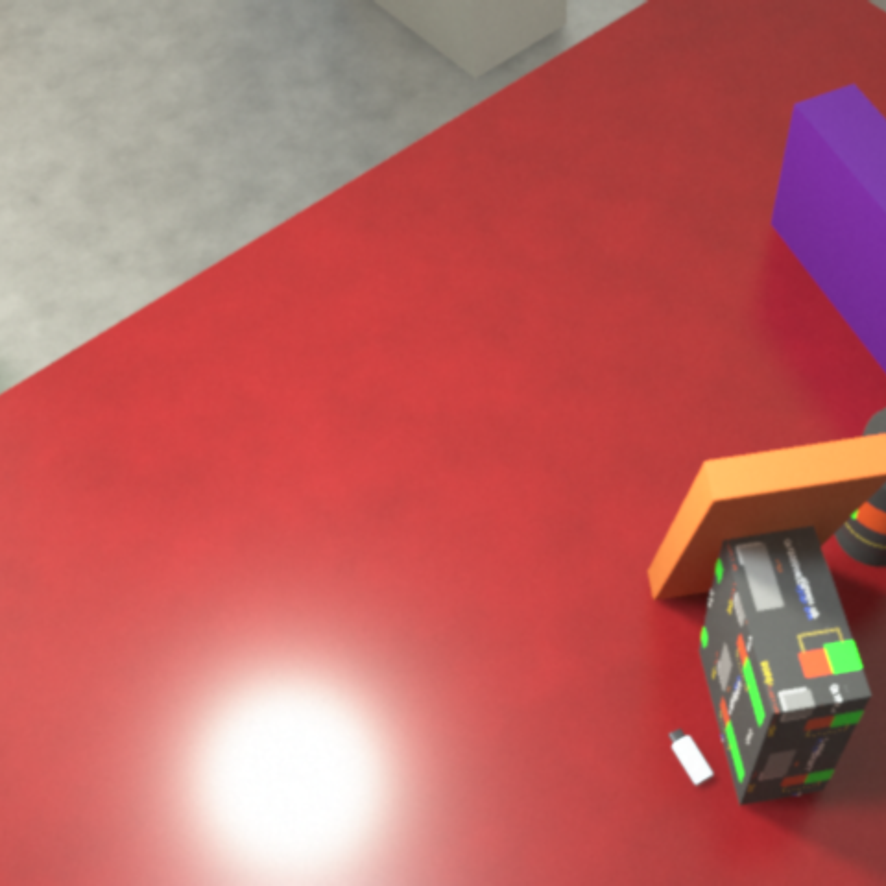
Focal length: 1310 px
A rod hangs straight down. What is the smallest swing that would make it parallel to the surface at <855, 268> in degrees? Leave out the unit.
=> 0
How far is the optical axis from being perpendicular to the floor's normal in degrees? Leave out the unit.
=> 56
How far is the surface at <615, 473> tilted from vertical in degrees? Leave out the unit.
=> 90
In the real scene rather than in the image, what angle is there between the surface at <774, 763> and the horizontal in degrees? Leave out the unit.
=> 90
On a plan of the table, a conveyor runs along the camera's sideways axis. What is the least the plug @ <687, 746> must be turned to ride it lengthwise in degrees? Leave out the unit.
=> 64
